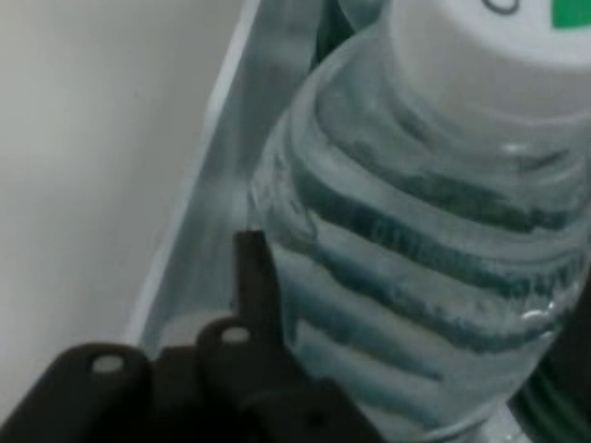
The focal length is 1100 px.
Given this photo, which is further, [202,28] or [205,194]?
[202,28]

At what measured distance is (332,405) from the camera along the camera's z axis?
11.9cm

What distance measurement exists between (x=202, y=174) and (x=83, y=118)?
106mm

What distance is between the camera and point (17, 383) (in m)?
0.296

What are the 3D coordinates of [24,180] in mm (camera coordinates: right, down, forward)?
(-79, -12, 321)

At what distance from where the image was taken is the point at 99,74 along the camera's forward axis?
13.32 inches

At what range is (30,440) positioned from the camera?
0.404 feet

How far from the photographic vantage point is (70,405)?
13.0 cm

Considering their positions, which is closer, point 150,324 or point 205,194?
point 150,324

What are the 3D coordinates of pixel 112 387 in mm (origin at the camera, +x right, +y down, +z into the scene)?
(-22, 20, 134)

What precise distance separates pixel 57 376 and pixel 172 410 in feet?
0.049

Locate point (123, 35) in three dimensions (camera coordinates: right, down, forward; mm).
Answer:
(-54, -59, 345)

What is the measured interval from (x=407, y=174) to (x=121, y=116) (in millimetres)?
198

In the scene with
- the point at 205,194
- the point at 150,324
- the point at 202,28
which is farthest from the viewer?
the point at 202,28

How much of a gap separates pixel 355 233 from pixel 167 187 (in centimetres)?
17.5

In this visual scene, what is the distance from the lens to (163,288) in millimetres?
229

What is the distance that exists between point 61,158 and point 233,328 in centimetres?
18.9

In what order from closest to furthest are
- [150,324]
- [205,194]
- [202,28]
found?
[150,324]
[205,194]
[202,28]

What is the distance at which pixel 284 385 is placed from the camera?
0.131 meters

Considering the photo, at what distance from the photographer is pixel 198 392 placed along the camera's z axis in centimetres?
14.2

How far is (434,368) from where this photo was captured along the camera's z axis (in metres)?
0.174

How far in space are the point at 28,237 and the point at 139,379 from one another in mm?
186
